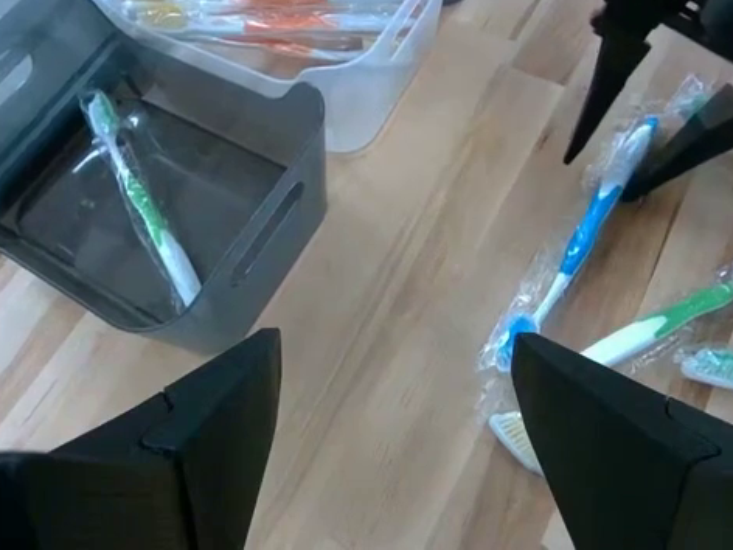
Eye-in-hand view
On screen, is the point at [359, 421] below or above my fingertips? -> below
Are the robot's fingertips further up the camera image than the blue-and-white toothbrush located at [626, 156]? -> no
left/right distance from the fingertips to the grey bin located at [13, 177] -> 221 mm to the left
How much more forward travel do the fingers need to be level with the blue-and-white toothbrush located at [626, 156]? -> 198 mm
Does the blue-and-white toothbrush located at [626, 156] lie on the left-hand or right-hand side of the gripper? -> right
